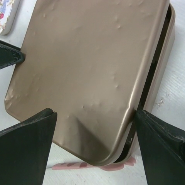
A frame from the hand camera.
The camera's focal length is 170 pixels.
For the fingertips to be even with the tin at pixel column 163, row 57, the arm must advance 5.4 centimetres.
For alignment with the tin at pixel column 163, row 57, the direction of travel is right.
